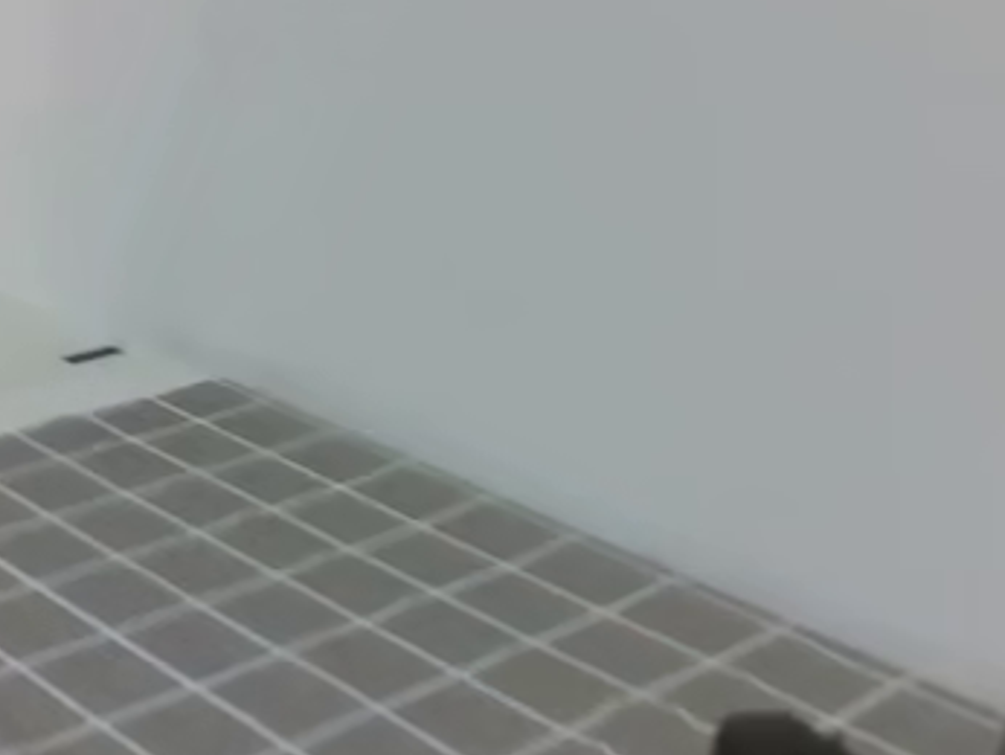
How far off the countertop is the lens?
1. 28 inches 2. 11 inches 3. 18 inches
2
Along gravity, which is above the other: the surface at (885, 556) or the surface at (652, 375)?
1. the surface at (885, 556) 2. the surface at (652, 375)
2
